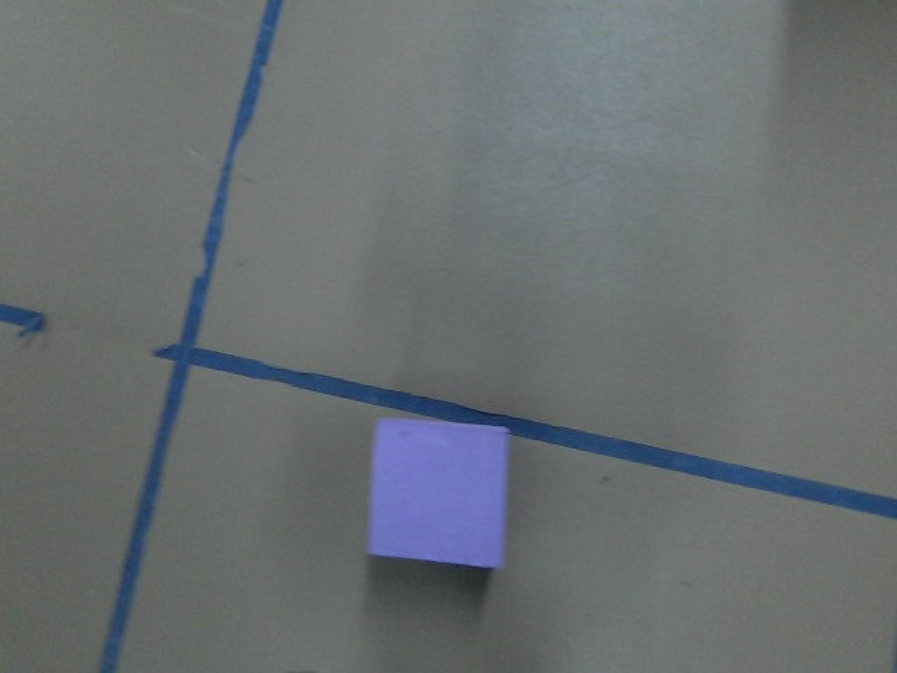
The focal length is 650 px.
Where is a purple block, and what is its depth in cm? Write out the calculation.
Pixel: (440, 473)
Endpoints: (434, 560), (444, 422)
Size in the image = sqrt((444 - 434)^2 + (560 - 422)^2) = 138 px
Physical size ≈ 6.4 cm
Distance = focal length * physical size / size in the image = 650 * 6.4 / 138 = 30.1 cm
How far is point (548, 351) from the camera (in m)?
0.359
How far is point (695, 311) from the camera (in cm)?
35.4
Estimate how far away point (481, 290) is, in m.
0.367
